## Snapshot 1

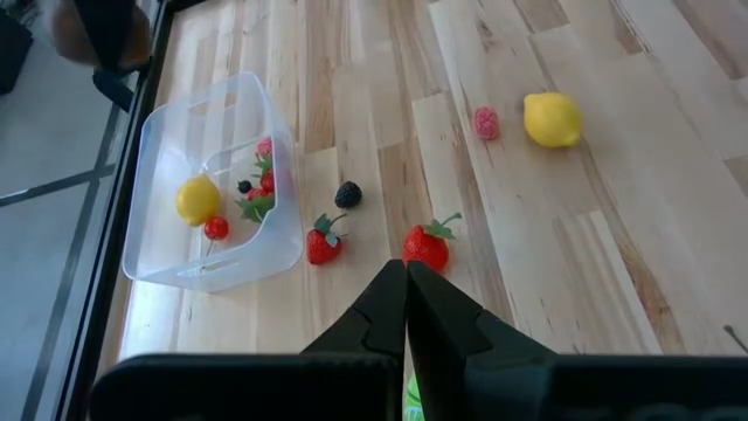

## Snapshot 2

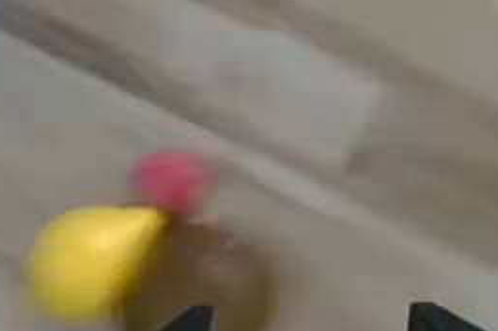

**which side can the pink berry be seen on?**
Left.

